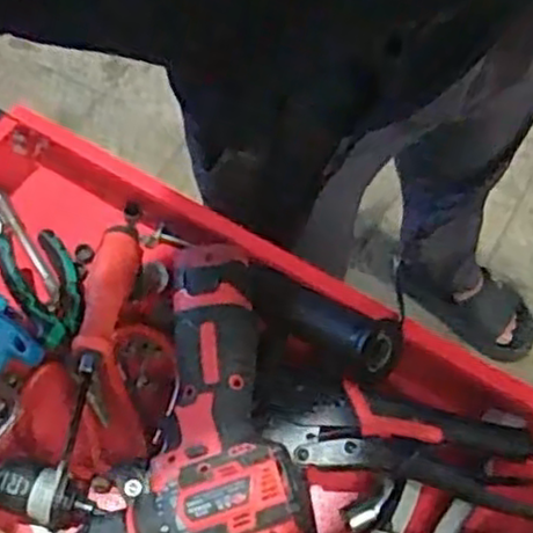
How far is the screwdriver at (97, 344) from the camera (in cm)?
59.1
